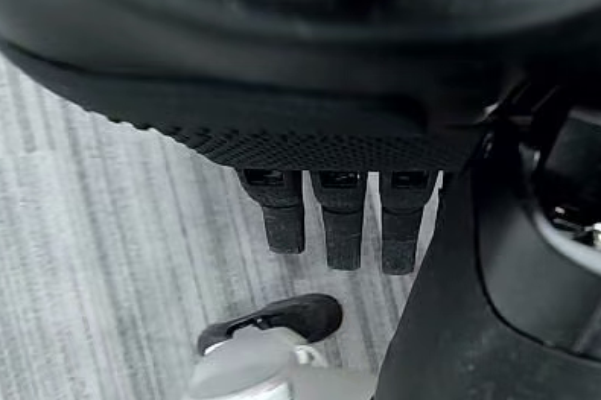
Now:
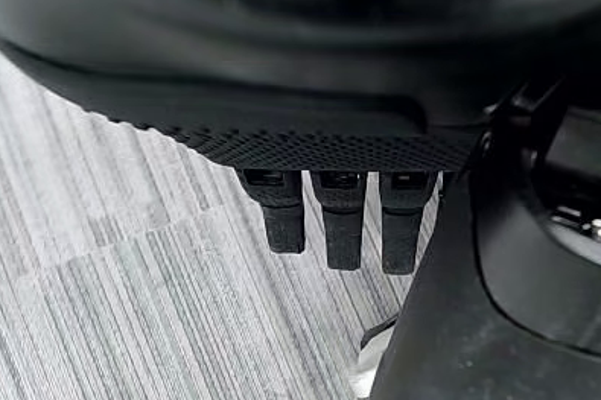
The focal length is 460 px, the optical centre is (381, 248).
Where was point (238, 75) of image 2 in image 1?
on the gripper
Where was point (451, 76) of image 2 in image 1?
on the gripper
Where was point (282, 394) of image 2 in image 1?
[87, 384]
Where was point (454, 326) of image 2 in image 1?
on the gripper
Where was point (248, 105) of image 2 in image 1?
on the gripper
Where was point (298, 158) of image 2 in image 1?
on the gripper
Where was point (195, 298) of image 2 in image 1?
out of view
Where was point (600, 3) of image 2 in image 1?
on the gripper
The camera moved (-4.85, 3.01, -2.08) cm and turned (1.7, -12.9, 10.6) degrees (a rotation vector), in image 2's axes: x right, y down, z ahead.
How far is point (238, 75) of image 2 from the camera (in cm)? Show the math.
In image 1: it moves with the camera, so can't triangulate
Depth: about 5.9 cm
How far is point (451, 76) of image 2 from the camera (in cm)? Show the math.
In image 1: it moves with the camera, so can't triangulate
Depth: about 5.7 cm
